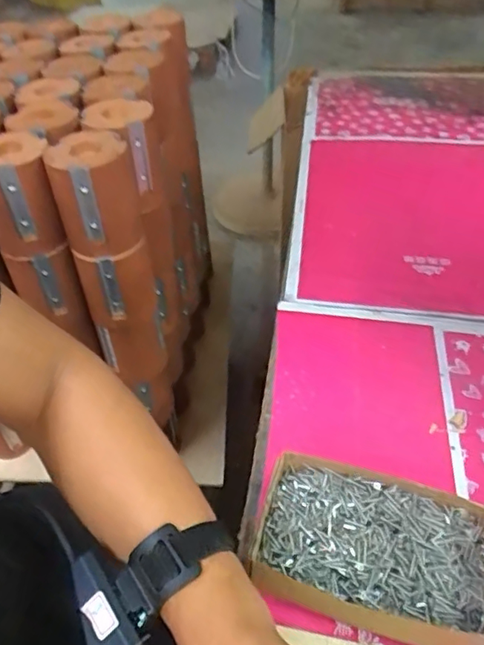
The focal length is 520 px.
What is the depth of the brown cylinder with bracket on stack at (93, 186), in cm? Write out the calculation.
Edges: (78, 131), (116, 255)
Real size ≈ 13.2 cm
Size in the image = √((116 - 78)² + (255 - 131)²) = 130 px
Depth = focal length × real size / size in the image = 520 × 13.2 / 130 = 52.8 cm
